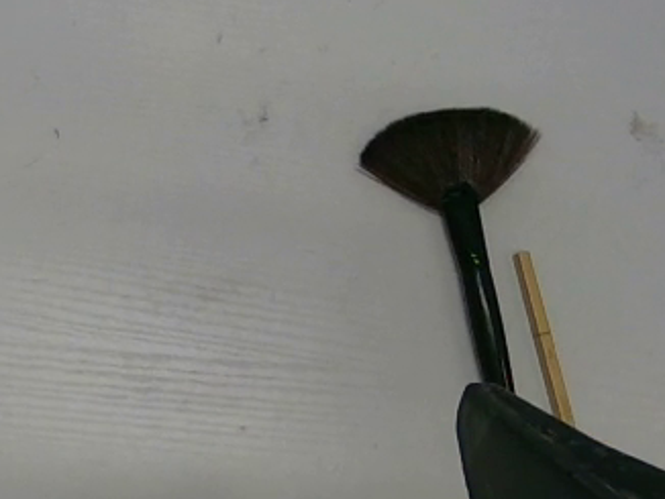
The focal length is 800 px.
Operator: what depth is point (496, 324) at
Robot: 36.9cm
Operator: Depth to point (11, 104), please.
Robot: 35.1cm
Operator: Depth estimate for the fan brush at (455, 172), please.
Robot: 38.1cm
